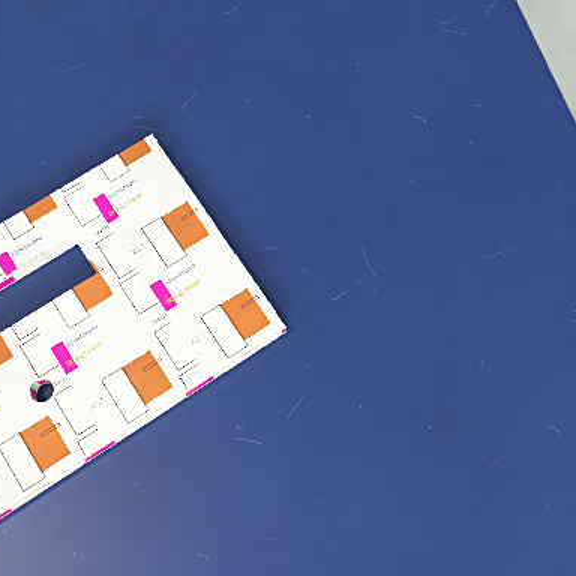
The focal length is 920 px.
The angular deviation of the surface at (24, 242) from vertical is 90 deg.
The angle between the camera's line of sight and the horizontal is 72 deg.
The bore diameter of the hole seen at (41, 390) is 1 cm.
